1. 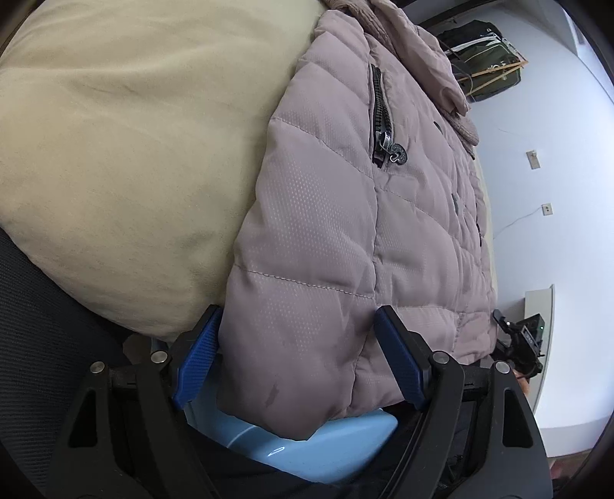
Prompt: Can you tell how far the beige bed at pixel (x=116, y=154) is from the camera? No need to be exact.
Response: 3 inches.

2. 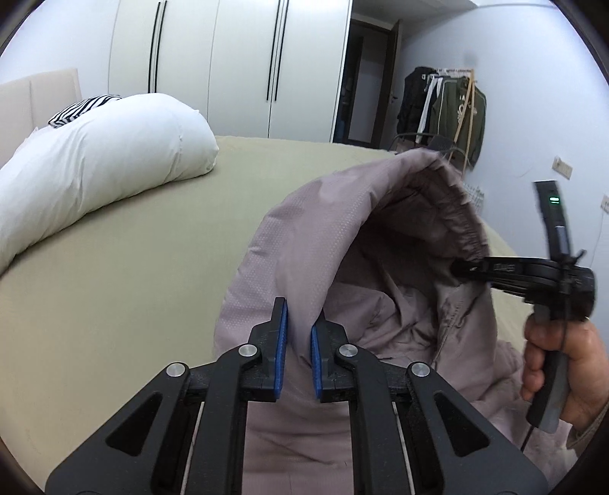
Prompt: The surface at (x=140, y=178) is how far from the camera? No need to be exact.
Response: 17 inches.

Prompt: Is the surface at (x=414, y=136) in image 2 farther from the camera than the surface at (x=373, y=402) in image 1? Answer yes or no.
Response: Yes.

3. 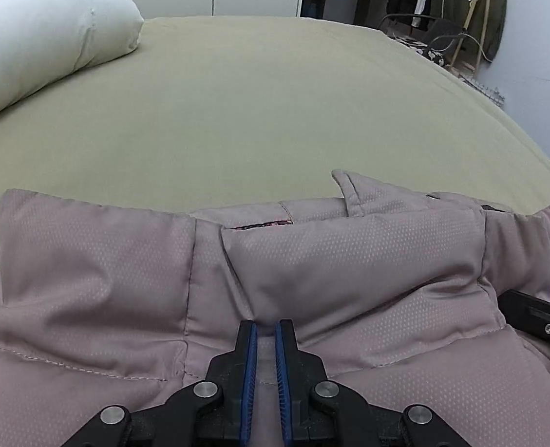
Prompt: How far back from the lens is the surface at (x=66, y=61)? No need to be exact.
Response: 14 inches.

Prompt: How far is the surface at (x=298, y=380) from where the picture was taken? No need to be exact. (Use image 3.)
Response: 3 inches.

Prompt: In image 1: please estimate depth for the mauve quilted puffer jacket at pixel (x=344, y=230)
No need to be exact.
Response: 5 inches.

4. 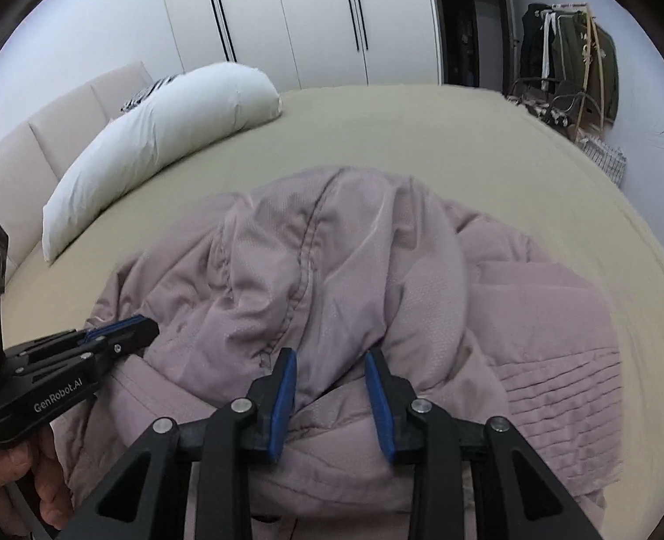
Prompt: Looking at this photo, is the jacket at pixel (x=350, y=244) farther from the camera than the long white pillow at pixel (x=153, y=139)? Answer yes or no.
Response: No.

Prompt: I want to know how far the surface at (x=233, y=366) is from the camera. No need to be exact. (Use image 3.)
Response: 4 inches.

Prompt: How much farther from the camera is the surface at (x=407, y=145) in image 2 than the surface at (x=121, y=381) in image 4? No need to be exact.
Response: 75 inches.

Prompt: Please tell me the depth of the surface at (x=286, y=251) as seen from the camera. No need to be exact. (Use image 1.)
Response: 4 inches.

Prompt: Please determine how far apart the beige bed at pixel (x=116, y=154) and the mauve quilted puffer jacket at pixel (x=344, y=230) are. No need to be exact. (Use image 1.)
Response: 5 inches.

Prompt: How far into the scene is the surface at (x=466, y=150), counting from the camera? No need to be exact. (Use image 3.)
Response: 15 inches.

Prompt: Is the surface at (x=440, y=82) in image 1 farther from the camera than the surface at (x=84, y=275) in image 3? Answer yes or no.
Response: Yes.

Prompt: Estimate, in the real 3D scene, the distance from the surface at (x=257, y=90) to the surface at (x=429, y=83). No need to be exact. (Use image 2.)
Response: 61 inches.

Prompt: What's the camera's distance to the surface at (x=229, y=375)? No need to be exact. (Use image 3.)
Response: 3 inches.

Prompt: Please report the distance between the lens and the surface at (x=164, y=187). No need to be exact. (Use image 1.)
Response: 4 inches.

